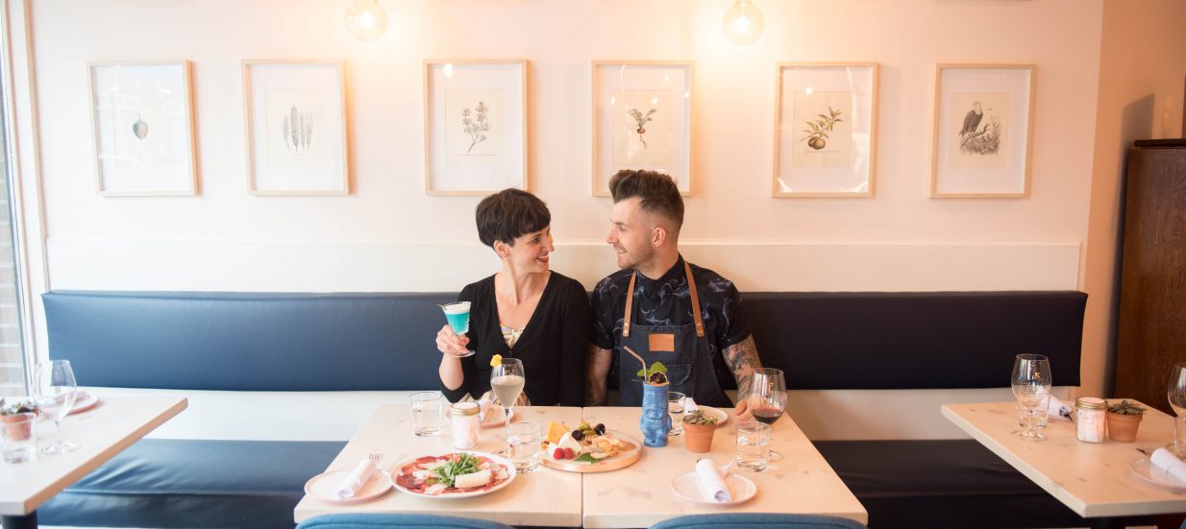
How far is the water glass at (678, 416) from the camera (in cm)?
244.7
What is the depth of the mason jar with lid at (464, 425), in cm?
222.3
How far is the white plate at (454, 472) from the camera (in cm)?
198.4
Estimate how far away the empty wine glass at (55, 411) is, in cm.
236.7
